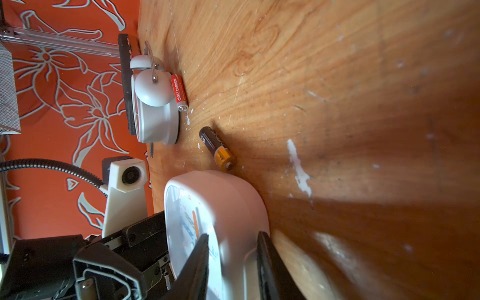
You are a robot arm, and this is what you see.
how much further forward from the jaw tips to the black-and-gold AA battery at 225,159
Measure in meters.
0.050
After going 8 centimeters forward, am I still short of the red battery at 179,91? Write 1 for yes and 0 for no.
1
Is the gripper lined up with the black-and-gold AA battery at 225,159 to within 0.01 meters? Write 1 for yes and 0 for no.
0
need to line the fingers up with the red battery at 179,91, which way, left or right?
left
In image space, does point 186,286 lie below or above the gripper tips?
below
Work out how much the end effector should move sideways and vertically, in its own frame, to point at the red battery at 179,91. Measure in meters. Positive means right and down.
(-0.075, -0.050)
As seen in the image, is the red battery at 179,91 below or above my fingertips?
above
